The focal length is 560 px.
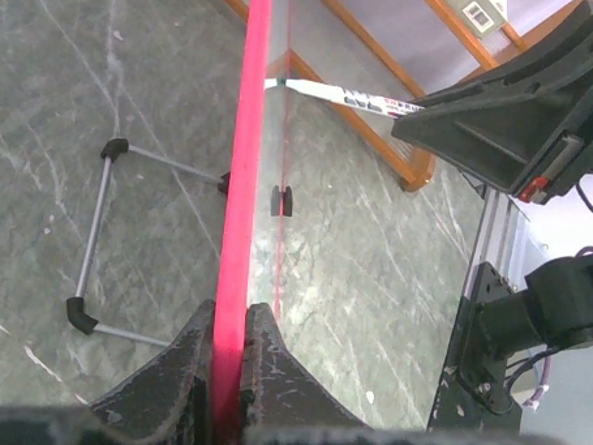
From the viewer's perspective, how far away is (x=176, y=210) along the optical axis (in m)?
0.440

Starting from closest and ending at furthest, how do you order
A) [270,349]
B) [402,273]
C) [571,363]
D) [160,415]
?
[160,415], [270,349], [402,273], [571,363]

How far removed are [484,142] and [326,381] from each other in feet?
0.779

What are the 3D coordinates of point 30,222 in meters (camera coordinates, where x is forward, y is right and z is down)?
(0.356, -0.174, 0.000)

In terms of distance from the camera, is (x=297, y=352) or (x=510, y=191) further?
(x=297, y=352)

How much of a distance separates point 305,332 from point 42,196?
238 mm

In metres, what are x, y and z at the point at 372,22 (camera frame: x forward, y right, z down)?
(0.777, 0.100, -0.268)

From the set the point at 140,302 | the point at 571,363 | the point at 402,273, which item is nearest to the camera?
the point at 140,302

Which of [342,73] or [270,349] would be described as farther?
[342,73]

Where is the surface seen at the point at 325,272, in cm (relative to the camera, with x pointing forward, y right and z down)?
(53.0, 2.6, 4.7)

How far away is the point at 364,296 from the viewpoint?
21.70 inches

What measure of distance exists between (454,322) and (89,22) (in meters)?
0.478

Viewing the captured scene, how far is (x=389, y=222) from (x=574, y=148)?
12.76 inches

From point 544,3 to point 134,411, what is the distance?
0.779 meters

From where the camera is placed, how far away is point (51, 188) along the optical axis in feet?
1.234

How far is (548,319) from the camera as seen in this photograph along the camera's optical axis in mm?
582

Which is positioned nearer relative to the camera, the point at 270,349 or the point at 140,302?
the point at 270,349

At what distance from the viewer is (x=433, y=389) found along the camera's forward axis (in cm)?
56.2

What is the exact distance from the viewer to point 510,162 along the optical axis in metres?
0.344

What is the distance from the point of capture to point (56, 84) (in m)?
0.416

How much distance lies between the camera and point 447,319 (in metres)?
0.631

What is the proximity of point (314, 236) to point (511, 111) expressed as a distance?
9.87 inches

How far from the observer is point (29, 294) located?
0.335 metres
